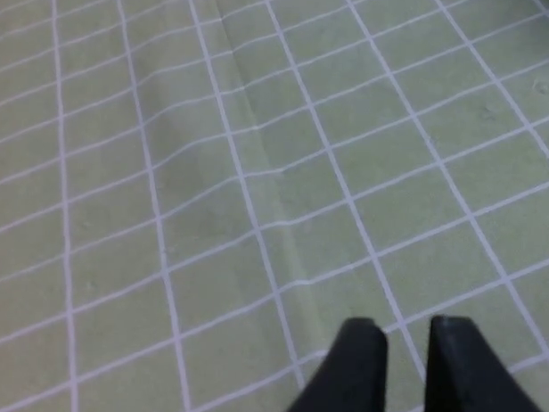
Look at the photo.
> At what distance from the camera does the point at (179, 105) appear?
around 47.8 cm
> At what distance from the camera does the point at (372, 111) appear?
around 42.6 cm
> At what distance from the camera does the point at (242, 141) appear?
around 44.1 cm
